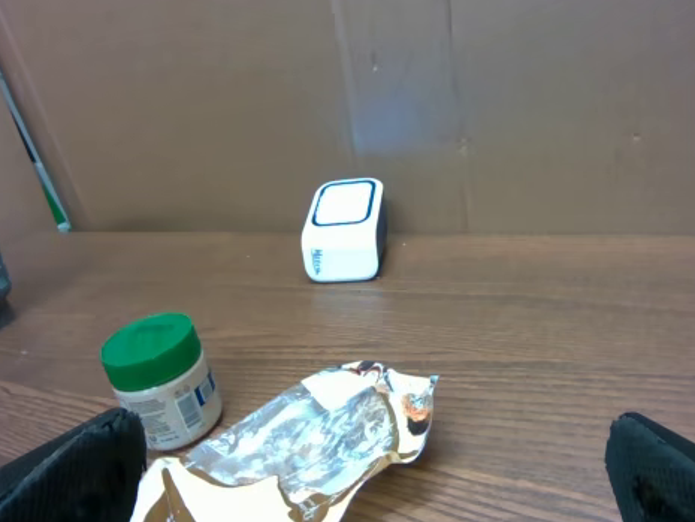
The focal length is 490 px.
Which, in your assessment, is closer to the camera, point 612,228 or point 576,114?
point 576,114

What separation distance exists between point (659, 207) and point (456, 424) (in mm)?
376

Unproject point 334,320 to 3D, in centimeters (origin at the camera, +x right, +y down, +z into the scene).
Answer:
(-1.3, 6.1, 50.0)

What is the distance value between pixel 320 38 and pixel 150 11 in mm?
281

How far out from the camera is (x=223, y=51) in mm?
685

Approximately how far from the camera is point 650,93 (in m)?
0.481

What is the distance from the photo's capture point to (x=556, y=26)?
0.492 m

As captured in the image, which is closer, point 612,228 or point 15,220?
point 612,228

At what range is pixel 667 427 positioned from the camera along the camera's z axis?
0.990ft

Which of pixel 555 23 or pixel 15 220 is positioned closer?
pixel 555 23

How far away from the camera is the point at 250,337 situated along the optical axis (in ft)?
1.637

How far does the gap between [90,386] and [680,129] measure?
0.645m

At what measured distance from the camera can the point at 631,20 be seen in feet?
1.513

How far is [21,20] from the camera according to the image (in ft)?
2.741

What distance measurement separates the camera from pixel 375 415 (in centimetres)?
31.1

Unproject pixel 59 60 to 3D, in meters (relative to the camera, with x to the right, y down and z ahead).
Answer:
(-0.483, -0.337, 0.838)

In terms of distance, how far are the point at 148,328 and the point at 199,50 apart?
48.5 cm

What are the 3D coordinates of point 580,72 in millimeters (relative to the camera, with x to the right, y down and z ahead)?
(251, -202, 501)

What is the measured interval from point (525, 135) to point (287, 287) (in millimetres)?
334

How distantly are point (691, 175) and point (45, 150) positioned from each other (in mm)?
1068

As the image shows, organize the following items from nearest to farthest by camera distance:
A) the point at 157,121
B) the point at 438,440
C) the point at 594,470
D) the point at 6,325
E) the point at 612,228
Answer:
the point at 594,470 → the point at 438,440 → the point at 612,228 → the point at 6,325 → the point at 157,121

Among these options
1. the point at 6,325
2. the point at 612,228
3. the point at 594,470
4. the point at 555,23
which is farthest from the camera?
the point at 6,325

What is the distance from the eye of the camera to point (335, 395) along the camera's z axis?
341mm
